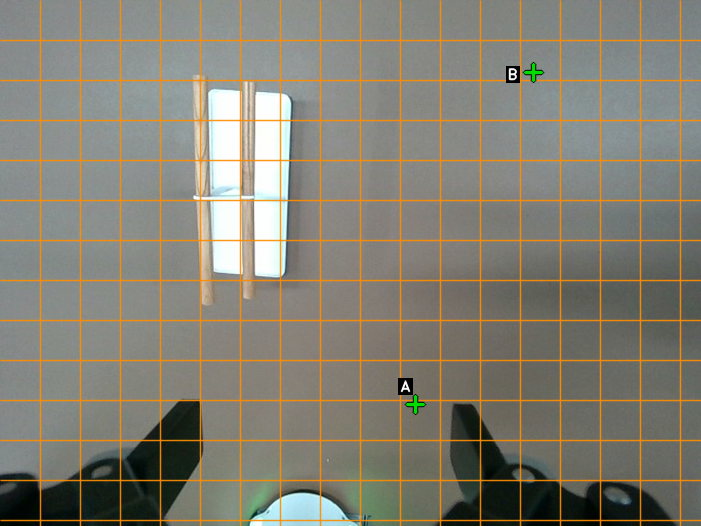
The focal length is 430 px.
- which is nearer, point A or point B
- Should be point B.
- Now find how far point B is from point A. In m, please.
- Looks like 0.475 m.
